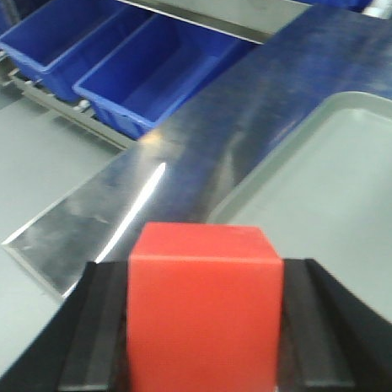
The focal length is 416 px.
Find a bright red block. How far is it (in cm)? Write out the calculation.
Location: (204, 303)
Opposite edges: (126, 307), (282, 307)
Apparent span = 282 − 126 = 156 px
Real span ≈ 3.5 cm
Depth = focal length × real span / apparent span = 416 × 3.5 / 156 = 9.3 cm
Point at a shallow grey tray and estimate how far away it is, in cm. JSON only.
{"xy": [369, 190], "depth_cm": 35.2}
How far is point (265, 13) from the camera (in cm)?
66.6
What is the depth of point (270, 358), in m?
0.097
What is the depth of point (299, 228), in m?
0.334
